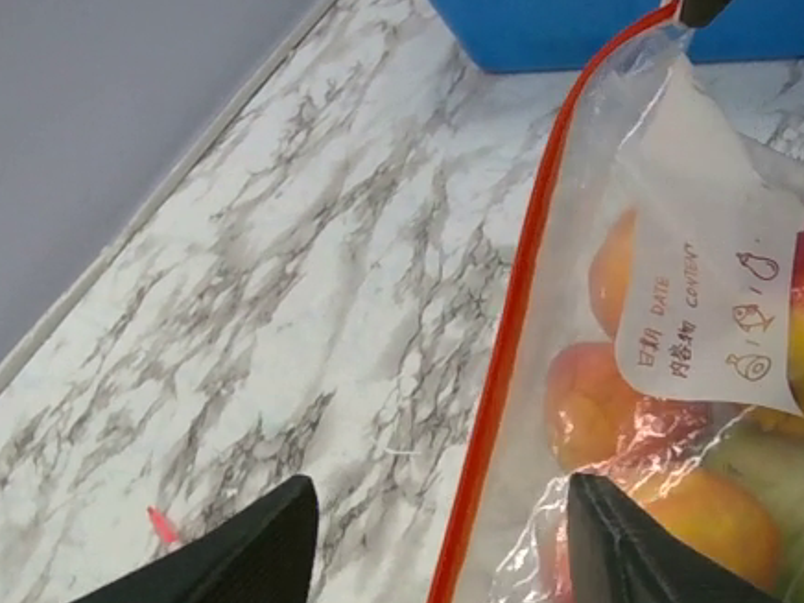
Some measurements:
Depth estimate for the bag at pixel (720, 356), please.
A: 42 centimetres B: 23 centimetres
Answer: B
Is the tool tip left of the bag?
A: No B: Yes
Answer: B
